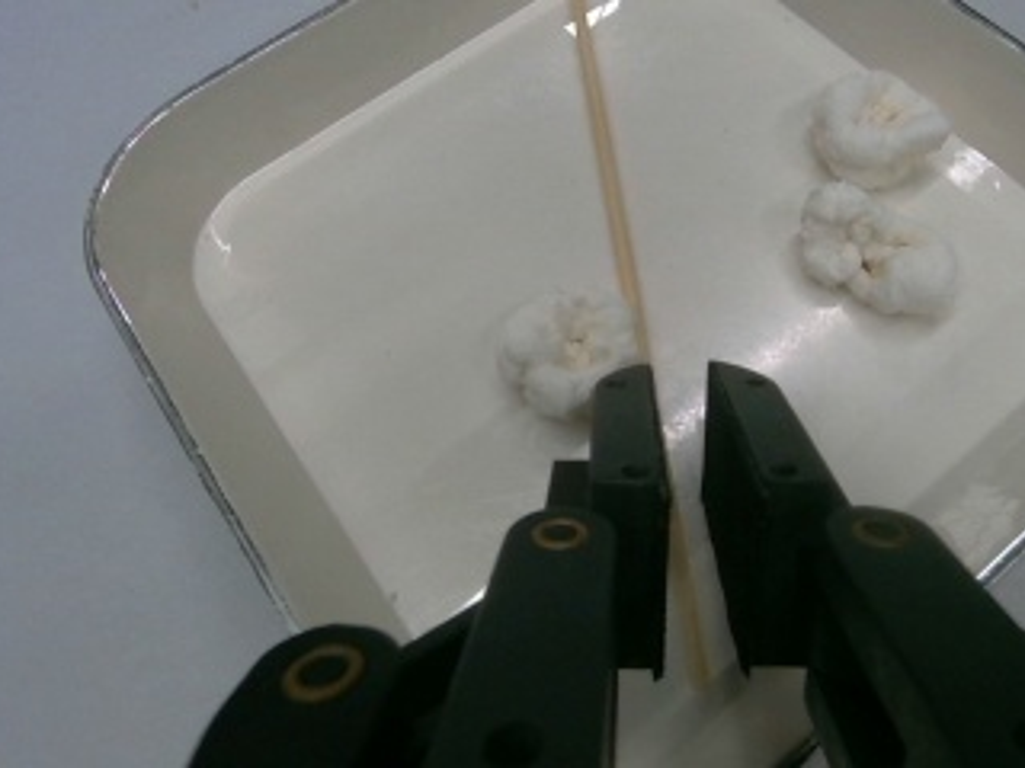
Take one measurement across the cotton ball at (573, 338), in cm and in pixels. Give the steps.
True size ~ 2.2 cm
Edges: (521, 389), (616, 299)
Size in pixels = sqrt((616 - 521)**2 + (389 - 299)**2) = 131 px
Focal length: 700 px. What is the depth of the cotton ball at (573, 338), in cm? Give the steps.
Distance = focal length * true size / size in pixels = 700 * 2.2 / 131 = 11.8 cm
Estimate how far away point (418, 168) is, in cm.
14.2
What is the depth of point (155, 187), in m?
0.129
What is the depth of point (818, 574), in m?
0.068
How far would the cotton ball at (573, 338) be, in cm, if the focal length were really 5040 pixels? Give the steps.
Distance = focal length * true size / size in pixels = 5040 * 2.2 / 131 = 84.6 cm
